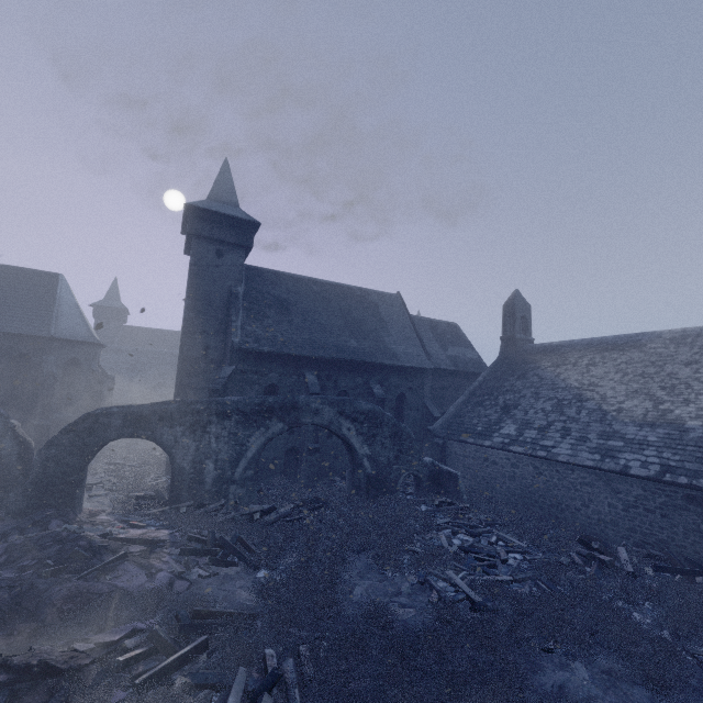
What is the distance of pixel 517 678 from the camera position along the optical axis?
20.9 ft

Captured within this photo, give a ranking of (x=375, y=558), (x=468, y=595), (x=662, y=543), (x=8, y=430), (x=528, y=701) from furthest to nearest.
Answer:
1. (x=8, y=430)
2. (x=662, y=543)
3. (x=375, y=558)
4. (x=468, y=595)
5. (x=528, y=701)

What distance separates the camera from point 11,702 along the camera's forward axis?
4953 mm

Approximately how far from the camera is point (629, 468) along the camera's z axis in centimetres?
1268

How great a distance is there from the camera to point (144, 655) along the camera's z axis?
6141mm

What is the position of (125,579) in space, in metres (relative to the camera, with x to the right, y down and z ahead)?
(-5.52, 5.57, 8.59)

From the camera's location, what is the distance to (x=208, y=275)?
20.8m

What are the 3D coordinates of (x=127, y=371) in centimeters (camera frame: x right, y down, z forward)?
(-2444, 222, 3844)

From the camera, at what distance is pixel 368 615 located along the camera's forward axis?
7566 millimetres

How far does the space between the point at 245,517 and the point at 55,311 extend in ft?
67.4

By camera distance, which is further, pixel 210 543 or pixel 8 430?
pixel 8 430

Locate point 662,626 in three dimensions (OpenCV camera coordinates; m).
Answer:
(7.34, 6.49, 8.29)

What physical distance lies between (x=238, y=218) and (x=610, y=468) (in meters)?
22.4

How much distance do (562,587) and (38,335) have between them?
28.5m

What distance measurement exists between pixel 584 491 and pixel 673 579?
4235mm

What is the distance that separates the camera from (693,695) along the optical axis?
639 centimetres

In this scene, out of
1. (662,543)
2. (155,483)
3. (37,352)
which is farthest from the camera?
(37,352)

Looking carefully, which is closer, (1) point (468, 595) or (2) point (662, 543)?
(1) point (468, 595)

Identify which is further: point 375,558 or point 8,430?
point 8,430

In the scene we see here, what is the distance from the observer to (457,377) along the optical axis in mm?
26031

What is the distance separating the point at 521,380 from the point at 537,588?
1347 centimetres

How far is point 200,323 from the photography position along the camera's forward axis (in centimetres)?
2038

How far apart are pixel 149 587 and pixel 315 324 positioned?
15.9 metres
